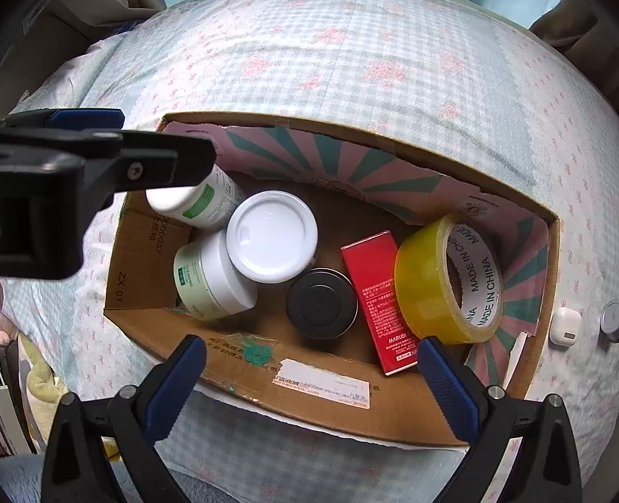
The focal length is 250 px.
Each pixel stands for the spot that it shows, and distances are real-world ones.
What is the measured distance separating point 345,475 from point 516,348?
0.21 meters

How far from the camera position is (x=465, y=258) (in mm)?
187

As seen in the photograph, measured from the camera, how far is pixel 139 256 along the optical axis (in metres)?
0.18

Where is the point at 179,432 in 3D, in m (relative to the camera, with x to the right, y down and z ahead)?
(-0.162, 0.220, 0.216)

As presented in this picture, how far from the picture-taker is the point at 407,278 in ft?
0.51

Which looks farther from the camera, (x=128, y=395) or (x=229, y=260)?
(x=229, y=260)

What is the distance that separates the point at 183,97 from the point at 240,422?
1.402 feet

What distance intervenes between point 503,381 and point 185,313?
0.921ft

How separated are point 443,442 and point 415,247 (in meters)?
0.13

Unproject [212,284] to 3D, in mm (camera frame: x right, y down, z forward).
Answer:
(-69, 22, 166)

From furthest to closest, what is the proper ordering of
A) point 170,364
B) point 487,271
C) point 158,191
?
1. point 487,271
2. point 158,191
3. point 170,364

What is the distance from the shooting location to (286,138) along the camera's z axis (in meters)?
0.16

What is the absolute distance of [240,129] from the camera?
15.4 centimetres

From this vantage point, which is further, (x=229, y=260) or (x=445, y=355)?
(x=229, y=260)

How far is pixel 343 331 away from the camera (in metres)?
0.17

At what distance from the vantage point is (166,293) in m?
0.21

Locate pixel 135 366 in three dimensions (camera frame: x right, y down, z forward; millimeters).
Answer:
(-226, 144, 239)

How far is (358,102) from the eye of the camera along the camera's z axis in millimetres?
235

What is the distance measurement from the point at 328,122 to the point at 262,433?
10.97 inches

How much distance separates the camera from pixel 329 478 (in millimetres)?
185

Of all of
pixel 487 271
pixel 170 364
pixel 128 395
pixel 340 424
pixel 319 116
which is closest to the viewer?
pixel 128 395

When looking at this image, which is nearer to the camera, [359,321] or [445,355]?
[445,355]

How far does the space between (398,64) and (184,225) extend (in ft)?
1.03
